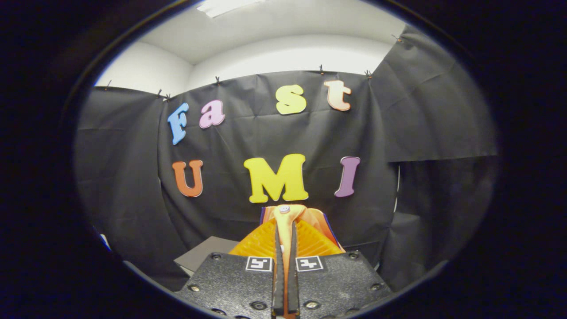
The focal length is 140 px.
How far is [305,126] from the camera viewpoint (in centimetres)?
78.7

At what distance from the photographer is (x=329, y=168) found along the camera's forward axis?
778mm

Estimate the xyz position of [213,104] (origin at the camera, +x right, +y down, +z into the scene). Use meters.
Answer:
(-0.508, -0.444, 0.807)

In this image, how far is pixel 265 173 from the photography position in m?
0.772

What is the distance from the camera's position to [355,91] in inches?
29.58

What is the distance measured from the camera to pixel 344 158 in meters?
0.770

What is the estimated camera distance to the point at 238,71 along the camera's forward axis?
100.9 centimetres

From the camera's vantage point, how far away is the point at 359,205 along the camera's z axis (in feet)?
2.592

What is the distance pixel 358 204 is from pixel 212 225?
994 mm

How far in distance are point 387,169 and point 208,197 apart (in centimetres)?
113.9

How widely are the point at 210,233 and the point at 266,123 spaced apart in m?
0.961

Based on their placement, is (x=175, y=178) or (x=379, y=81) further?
(x=175, y=178)

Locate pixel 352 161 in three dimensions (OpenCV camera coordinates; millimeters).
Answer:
(375, 4, 768)

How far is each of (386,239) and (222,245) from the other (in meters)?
0.997

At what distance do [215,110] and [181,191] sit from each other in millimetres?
702

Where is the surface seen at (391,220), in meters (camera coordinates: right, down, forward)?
(0.673, 0.439, 0.657)

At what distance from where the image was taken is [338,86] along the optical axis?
0.749m

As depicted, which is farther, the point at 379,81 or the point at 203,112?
the point at 203,112

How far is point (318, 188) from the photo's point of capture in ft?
2.579

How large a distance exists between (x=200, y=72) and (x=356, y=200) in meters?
2.157
